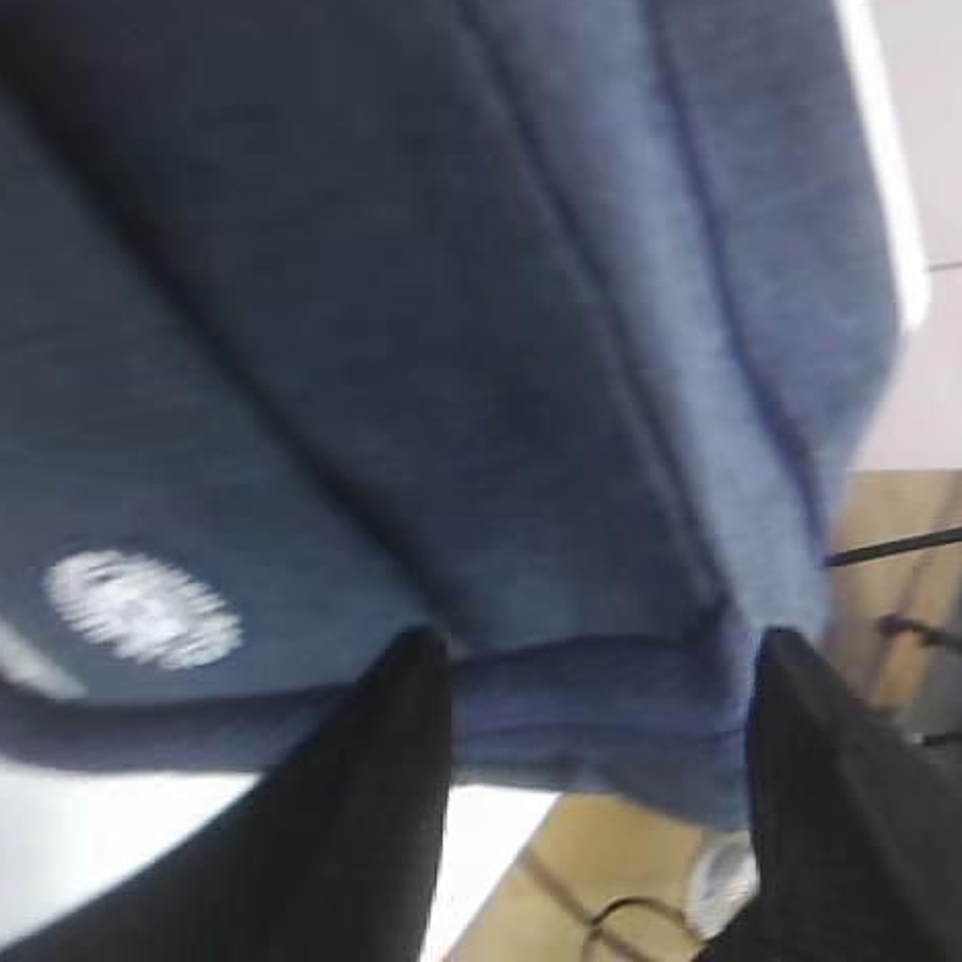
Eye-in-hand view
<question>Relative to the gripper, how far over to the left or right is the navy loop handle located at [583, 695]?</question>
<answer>left 0.3 cm</answer>
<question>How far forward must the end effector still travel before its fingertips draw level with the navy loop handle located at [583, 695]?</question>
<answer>0.9 cm</answer>
